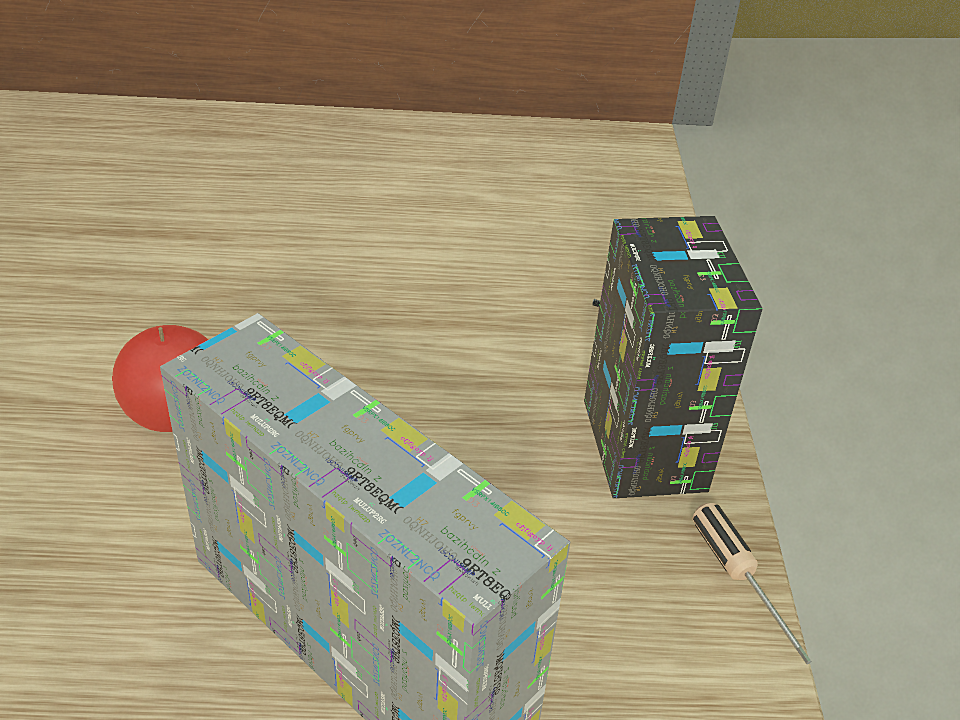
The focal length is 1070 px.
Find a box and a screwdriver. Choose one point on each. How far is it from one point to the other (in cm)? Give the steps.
Box: pixel (361, 535), depth ~ 47.1 cm
Screwdriver: pixel (736, 557), depth ~ 65.1 cm
Difference across the image ~ 21.2 cm
Depth difference = 65.1 - 47.1 = 18.0 cm
Straight-line distance = sqrt(difference across the image**2 + depth difference**2) = sqrt(21.2**2 + 18.0**2) = 27.8 cm
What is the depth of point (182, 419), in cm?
55.6
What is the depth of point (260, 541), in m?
0.560
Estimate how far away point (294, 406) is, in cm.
52.6
